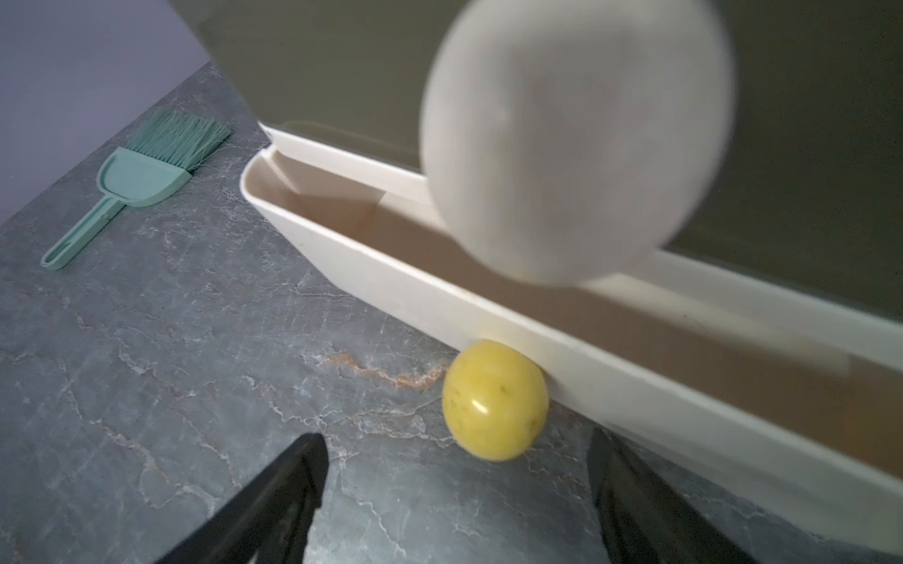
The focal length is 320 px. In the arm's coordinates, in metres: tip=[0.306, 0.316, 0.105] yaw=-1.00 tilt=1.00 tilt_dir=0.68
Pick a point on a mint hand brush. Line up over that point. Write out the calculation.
Mint hand brush: at (141, 180)
Where the gripper would land: (482, 463)
Error right in the image ≈ -0.347 m
Error up in the image ≈ 0.239 m
Image right, in the arm's axes = (cos(yaw), sin(yaw)) = (cos(-1.00), sin(-1.00)) = (0.540, -0.841)
Image up, in the arm's axes = (-sin(yaw), cos(yaw)) = (0.841, 0.540)
Move = error right · image right + error up · image up = -0.347 · (0.540, -0.841) + 0.239 · (0.841, 0.540) = (0.014, 0.421) m
Target = tip + move = (0.306, 0.316) + (0.014, 0.421) = (0.320, 0.737) m
Length of the move = √(0.014² + 0.421²) = 0.421 m
Already lined up (within 0.02 m)? 0.421 ≥ 0.02, so no
